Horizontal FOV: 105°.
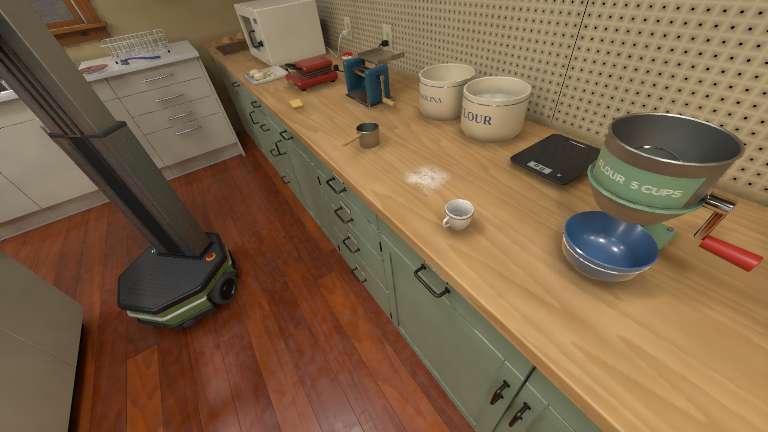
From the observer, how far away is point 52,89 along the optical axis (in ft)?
3.252

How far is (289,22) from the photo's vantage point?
1.693m

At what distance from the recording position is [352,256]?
57.38 inches

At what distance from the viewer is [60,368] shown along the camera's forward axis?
1.283 metres

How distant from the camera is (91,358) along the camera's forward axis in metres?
1.475

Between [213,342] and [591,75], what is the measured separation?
186.4 cm

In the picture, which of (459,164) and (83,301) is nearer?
(459,164)

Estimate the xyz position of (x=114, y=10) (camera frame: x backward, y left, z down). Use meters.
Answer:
(-2.301, 2.087, -1.592)

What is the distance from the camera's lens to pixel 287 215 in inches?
84.36

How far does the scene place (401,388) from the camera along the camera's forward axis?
124.6 cm

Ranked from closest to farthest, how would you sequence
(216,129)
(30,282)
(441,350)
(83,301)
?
(441,350)
(30,282)
(83,301)
(216,129)

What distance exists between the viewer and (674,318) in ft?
1.603

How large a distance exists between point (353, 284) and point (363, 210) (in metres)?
0.774

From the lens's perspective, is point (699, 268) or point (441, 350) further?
point (441, 350)

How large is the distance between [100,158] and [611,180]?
1.630 m

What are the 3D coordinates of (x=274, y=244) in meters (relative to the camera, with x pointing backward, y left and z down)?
(-1.939, 0.715, 0.186)

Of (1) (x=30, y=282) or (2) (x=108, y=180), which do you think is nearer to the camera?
(2) (x=108, y=180)

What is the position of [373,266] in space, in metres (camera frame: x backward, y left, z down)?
(-1.208, 0.043, 0.205)

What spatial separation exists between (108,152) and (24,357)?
86.5 centimetres

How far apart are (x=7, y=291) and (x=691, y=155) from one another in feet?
7.206

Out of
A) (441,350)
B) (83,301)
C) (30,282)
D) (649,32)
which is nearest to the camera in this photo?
(649,32)

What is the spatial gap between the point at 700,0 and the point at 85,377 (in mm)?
2510

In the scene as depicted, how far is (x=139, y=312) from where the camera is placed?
1.390 m
